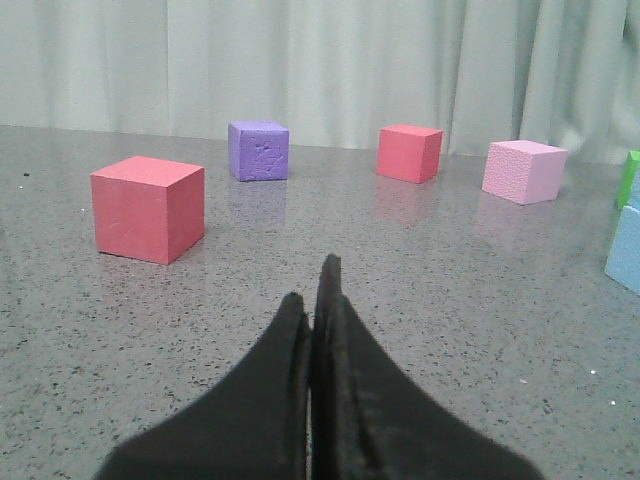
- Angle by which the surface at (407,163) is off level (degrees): 89 deg
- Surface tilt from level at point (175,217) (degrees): 89 deg
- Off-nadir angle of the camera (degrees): 67 deg
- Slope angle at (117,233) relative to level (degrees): 90 deg
